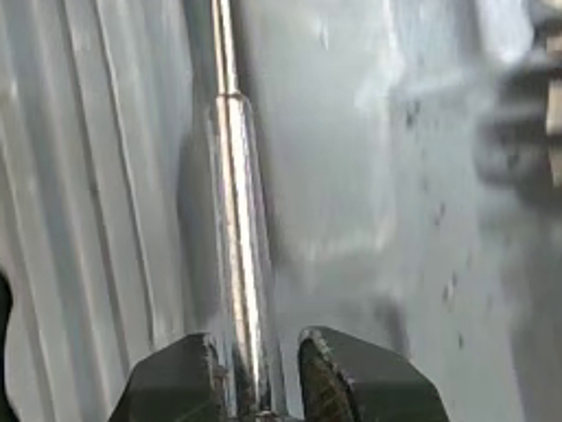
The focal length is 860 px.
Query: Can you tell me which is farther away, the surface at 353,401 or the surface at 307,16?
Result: The surface at 307,16.
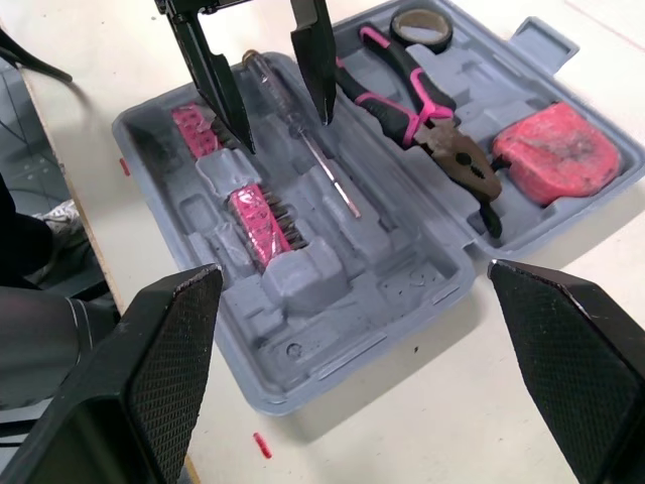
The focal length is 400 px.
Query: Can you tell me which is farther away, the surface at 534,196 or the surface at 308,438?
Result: The surface at 534,196.
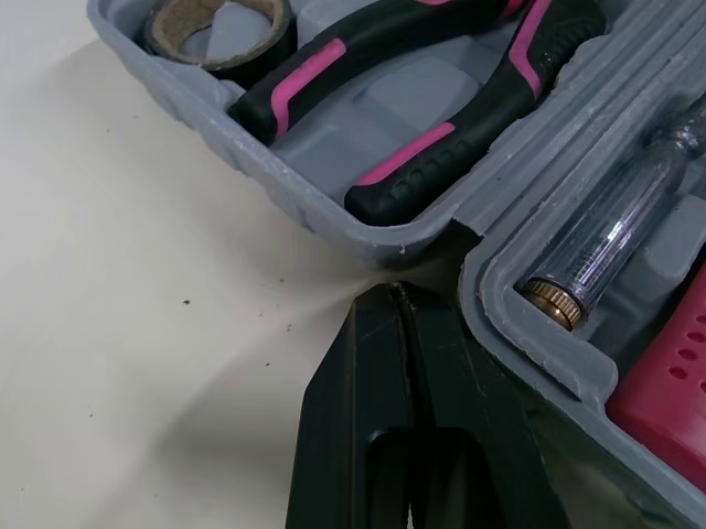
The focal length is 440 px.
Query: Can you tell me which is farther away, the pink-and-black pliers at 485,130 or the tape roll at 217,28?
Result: The tape roll.
